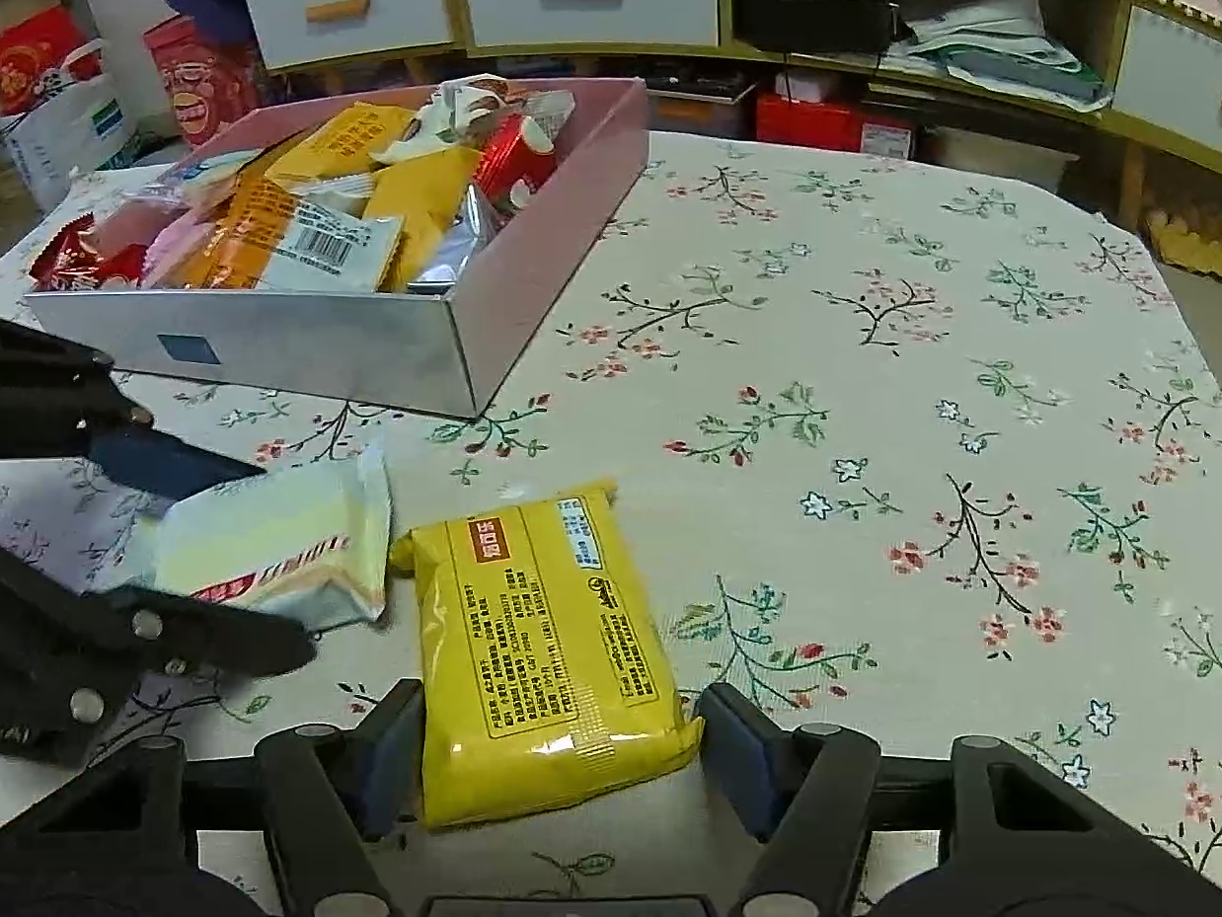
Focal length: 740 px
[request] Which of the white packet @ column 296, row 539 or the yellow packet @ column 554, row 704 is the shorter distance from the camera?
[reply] The yellow packet
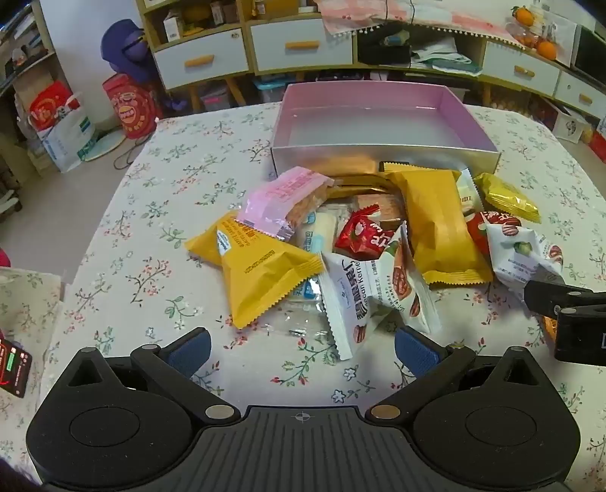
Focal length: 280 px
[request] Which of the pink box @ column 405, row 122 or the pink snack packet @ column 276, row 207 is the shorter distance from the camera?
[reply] The pink snack packet
